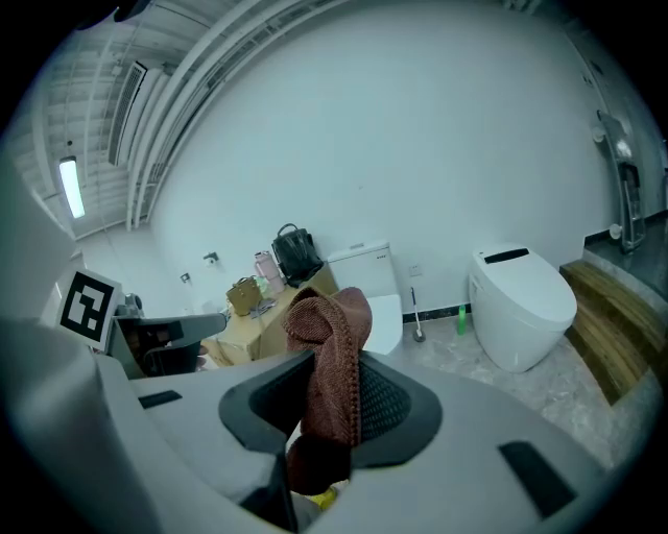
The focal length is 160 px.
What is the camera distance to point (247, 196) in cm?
115.1

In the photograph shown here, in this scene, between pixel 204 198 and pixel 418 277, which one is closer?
pixel 418 277

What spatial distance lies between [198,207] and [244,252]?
2.826ft

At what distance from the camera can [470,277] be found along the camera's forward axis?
31.54 inches

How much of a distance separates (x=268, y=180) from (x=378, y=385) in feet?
4.37

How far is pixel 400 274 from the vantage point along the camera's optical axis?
1041mm

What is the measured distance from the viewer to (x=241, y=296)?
756 millimetres

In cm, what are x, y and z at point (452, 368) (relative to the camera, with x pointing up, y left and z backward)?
(-56.2, -67.9, -69.4)

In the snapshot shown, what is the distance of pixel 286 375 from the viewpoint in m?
0.07

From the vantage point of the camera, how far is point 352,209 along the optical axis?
0.96m

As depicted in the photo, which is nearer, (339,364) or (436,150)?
(339,364)

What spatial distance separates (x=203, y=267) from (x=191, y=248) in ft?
1.06

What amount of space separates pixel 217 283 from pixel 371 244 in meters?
1.95

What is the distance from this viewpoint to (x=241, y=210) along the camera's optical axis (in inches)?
48.05

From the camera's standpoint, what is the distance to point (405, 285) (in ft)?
3.47

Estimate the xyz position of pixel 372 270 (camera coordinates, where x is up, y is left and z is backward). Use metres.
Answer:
(0.002, -0.211, -0.861)

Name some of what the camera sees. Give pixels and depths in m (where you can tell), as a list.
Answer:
- wooden platform (610, 324)
- reddish-brown cloth (331, 349): 0.088 m
- tank (365, 272): 0.878 m
- rounded tankless white toilet (519, 302)

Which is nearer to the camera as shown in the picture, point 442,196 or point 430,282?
point 442,196
